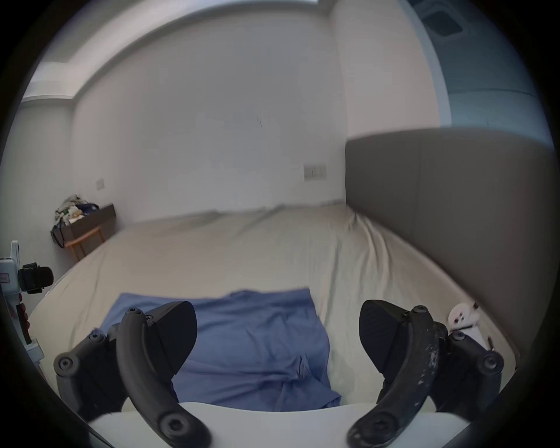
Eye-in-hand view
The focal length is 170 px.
[request] Based on this photo, what's the distance between pixel (x=201, y=159) and pixel (x=353, y=278)?
(A) 2569 millimetres
(B) 1242 millimetres
[reply] B
[request] Based on this photo, what's the distance between pixel (x=372, y=245) and pixel (x=186, y=193)?
(A) 1327 millimetres
(B) 2404 millimetres
[reply] A
[request] Based on this photo, what's the distance between pixel (x=332, y=99) and pixel (x=320, y=230)?
(A) 2119 millimetres
(B) 1035 millimetres
(C) 1481 millimetres
[reply] B
